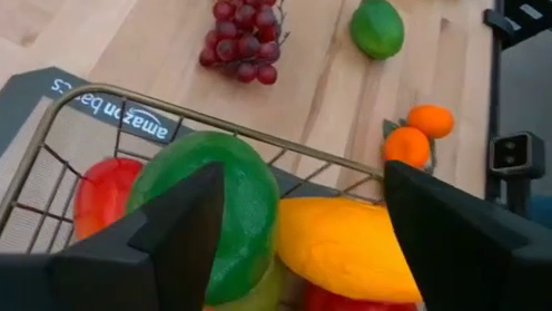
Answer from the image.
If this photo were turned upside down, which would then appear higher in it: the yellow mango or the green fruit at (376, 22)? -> the yellow mango
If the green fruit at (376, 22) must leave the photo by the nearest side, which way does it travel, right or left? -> right
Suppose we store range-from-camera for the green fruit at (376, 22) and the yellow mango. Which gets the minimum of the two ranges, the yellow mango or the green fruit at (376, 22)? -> the yellow mango
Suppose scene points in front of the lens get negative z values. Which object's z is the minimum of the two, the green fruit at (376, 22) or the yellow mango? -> the green fruit
